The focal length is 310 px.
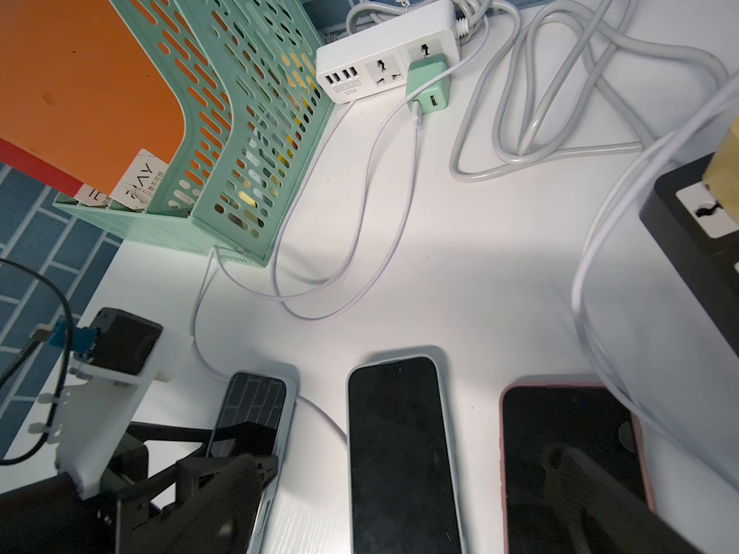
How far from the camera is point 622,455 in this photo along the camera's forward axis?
0.514 ft

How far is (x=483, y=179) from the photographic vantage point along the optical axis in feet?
0.899

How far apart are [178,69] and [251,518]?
369 mm

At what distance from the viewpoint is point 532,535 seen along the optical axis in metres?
0.163

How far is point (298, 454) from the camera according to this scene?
25.8 cm

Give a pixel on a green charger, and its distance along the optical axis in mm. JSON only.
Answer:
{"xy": [425, 87], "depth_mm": 320}

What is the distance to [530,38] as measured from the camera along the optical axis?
29.8 centimetres

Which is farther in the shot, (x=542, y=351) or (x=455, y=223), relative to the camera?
(x=455, y=223)

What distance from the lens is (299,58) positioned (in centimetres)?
36.3

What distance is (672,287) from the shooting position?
0.182m

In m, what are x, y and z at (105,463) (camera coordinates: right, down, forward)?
(-0.141, 0.094, 0.179)

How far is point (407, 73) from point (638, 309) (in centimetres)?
30.6

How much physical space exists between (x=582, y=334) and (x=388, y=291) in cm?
15.1

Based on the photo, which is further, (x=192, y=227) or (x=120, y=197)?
(x=120, y=197)

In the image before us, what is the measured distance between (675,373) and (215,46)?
0.406m

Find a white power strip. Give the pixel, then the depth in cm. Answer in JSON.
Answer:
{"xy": [360, 71], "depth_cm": 36.0}

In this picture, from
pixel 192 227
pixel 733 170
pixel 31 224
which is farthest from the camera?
pixel 31 224

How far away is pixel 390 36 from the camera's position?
1.106 feet

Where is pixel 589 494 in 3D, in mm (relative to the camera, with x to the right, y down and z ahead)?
(56, 51, 72)
